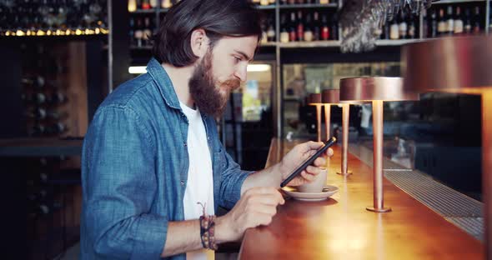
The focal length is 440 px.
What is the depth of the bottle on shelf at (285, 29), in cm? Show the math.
Endpoints: (285, 13), (285, 42)
Actual size ≈ 31.4 cm
Size in pixels = 42 - 13 = 29 px
Distance from the camera = focal length × actual size / size in pixels = 440 × 31.4 / 29 = 476.4 cm
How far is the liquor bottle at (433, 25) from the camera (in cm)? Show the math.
Endpoints: (433, 9), (433, 37)
Actual size ≈ 28.1 cm
Size in pixels = 37 - 9 = 28 px
Distance from the camera = focal length × actual size / size in pixels = 440 × 28.1 / 28 = 441.6 cm
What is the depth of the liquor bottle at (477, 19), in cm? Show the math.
Endpoints: (476, 6), (476, 33)
Actual size ≈ 26.7 cm
Size in pixels = 33 - 6 = 27 px
Distance from the camera = focal length × actual size / size in pixels = 440 × 26.7 / 27 = 435.1 cm
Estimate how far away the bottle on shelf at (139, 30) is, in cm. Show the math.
Endpoints: (138, 18), (138, 47)
Actual size ≈ 31.3 cm
Size in pixels = 47 - 18 = 29 px
Distance from the camera = focal length × actual size / size in pixels = 440 × 31.3 / 29 = 474.9 cm
